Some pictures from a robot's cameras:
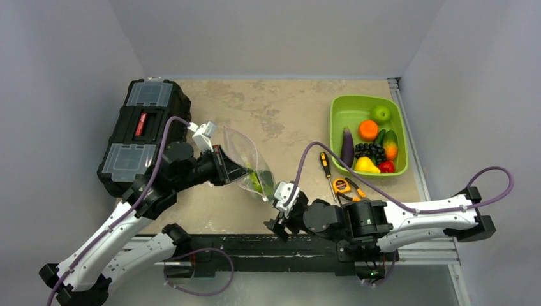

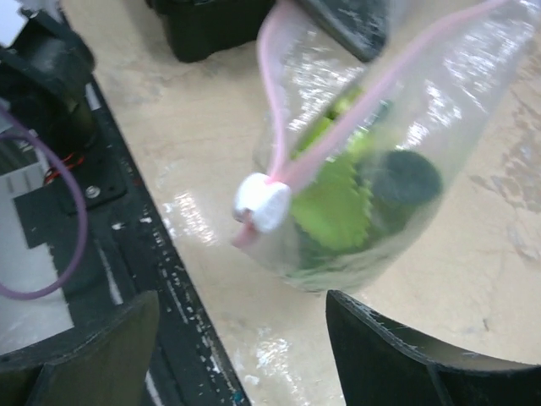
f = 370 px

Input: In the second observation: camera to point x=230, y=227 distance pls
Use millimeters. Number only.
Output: 411
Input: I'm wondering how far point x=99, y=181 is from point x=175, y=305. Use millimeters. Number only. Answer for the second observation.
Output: 168
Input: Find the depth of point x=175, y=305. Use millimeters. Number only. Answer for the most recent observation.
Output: 366
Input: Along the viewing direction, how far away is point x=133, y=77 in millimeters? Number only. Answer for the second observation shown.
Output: 485
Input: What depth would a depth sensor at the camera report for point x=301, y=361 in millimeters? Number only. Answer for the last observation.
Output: 361
